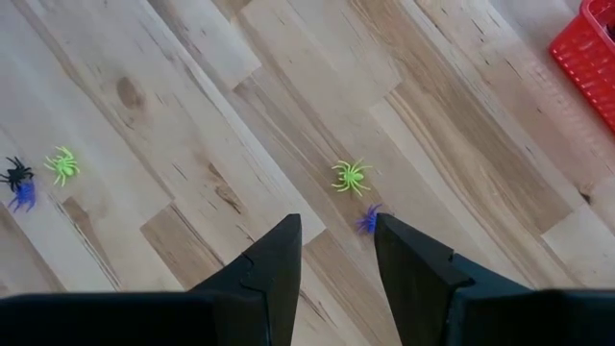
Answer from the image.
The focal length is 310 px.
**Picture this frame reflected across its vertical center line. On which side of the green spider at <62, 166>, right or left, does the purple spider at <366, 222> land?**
left

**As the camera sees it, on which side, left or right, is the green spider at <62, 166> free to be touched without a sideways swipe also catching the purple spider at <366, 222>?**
left

